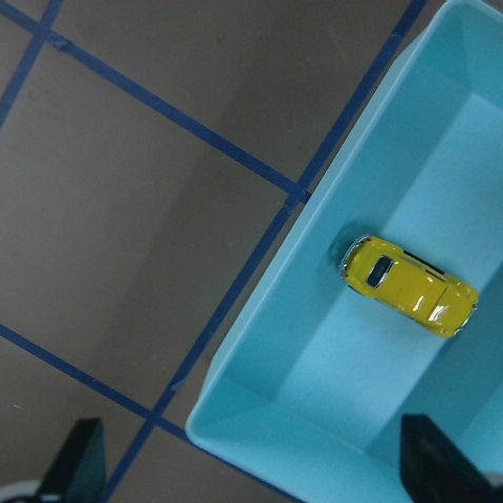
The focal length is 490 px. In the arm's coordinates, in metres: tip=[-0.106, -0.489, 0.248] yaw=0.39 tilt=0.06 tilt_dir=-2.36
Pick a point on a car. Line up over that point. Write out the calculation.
Car: at (379, 269)
Spot straight below the gripper: (244, 279)
Gap right in the image ≈ 0.102 m
Gap up in the image ≈ 0.013 m
Image right, in the arm's axes = (cos(yaw), sin(yaw)) = (cos(0.39), sin(0.39)) = (0.925, 0.380)
Image up, in the arm's axes = (-sin(yaw), cos(yaw)) = (-0.380, 0.925)
Move = gap right × image right + gap up × image up = 0.102 × (0.925, 0.380) + 0.013 × (-0.380, 0.925) = (0.089, 0.051) m
Goal = tip + move = (-0.106, -0.489) + (0.089, 0.051) = (-0.017, -0.438) m
Length of the move = √(0.089² + 0.051²) = 0.103 m
Lined up already (within 0.02 m)? 0.103 ≥ 0.02, so no
